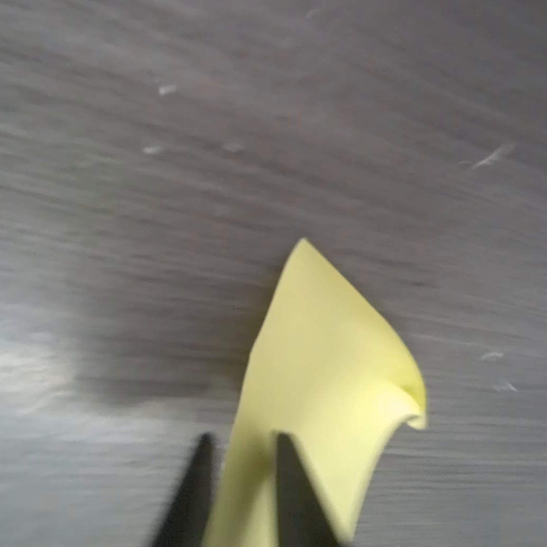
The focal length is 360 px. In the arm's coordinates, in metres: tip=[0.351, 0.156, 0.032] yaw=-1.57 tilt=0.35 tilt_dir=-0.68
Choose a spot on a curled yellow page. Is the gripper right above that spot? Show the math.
Curled yellow page: pixel (332, 385)
Where the gripper would land: (253, 449)
Error right in the picture ~ 0.028 m
Error up in the picture ~ 0.007 m
Picture right, in the arm's axes = (cos(yaw), sin(yaw)) = (cos(-1.57), sin(-1.57)) = (0.001, -1.000)
Picture up, in the arm's axes = (-sin(yaw), cos(yaw)) = (1.000, 0.001)
Move = error right * picture right + error up * picture up = 0.028 * (0.001, -1.000) + 0.007 * (1.000, 0.001) = (0.007, -0.028) m
Target = tip + move = (0.351, 0.156) + (0.007, -0.028) = (0.358, 0.128) m
Distance to move = sqrt(0.007**2 + (-0.028)**2) = 0.029 m
Lined up (within 0.02 m)? 0.029 >= 0.02, so no
